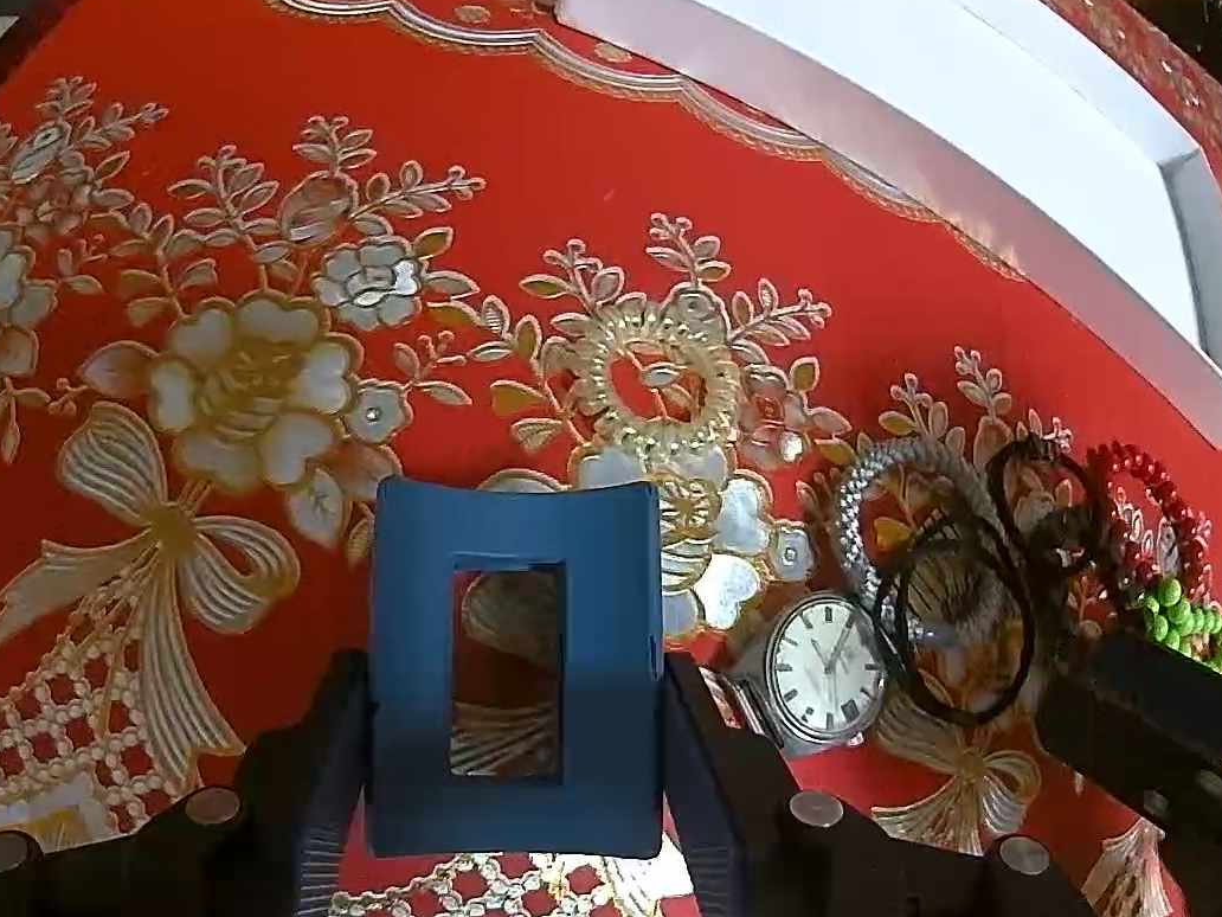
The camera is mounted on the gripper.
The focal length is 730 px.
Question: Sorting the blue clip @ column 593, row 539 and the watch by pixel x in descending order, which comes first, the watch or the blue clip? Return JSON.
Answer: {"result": "the watch"}

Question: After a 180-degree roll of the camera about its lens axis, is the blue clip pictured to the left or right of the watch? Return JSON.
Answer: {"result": "right"}

